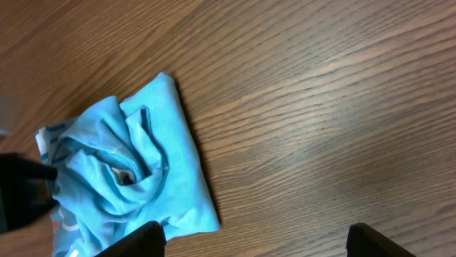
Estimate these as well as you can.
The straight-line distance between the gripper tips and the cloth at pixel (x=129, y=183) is 26 centimetres.
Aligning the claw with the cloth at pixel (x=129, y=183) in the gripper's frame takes 15 centimetres left and 11 centimetres down.
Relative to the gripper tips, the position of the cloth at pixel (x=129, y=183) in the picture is higher.
